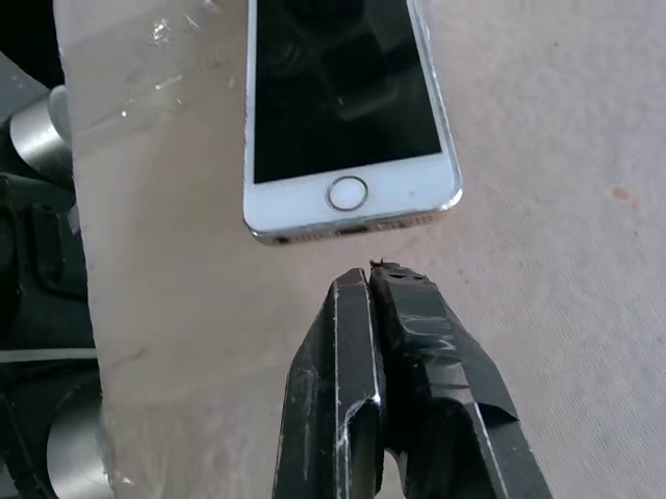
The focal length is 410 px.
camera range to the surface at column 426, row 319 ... 6.9 cm
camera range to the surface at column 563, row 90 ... 13.5 cm
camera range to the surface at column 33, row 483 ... 26.1 cm
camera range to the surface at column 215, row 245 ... 14.0 cm
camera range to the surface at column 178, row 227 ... 14.7 cm
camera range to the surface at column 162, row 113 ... 16.6 cm
